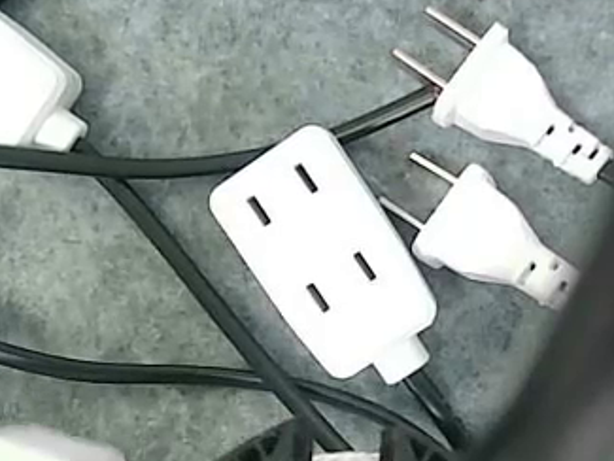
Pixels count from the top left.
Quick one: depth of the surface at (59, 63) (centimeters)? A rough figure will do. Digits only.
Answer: 21
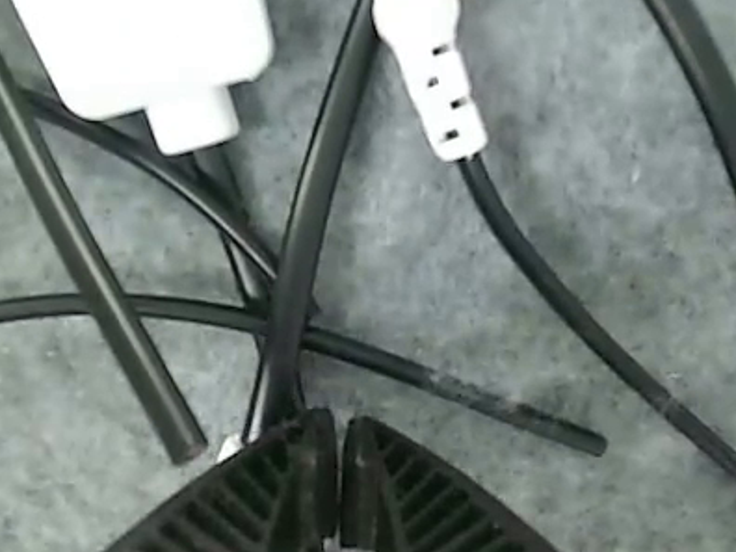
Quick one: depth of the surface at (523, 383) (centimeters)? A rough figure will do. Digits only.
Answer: 13
